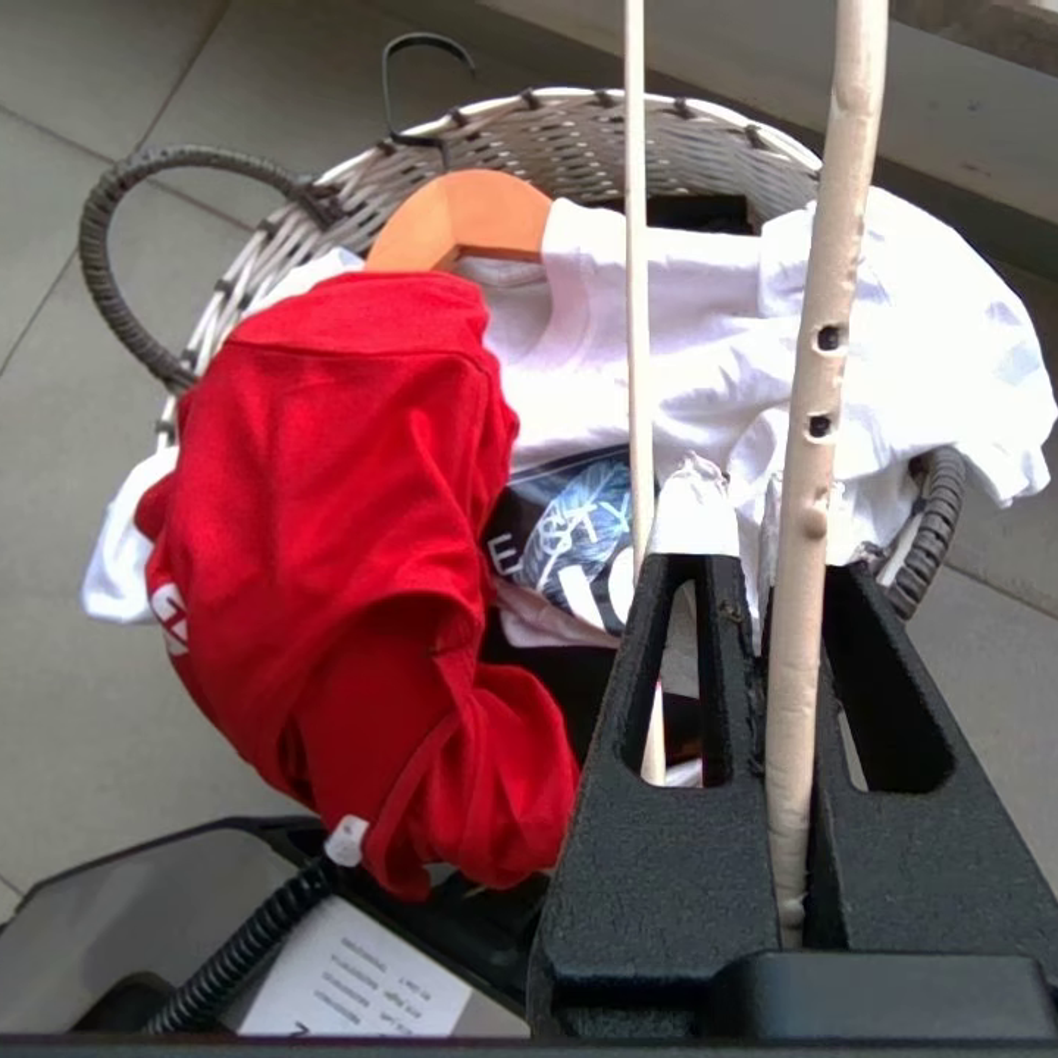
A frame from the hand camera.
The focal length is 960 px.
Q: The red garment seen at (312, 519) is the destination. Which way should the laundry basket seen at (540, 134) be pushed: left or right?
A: left
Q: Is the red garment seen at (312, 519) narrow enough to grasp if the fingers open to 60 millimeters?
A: no
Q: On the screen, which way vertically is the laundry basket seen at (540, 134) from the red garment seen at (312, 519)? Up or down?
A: up
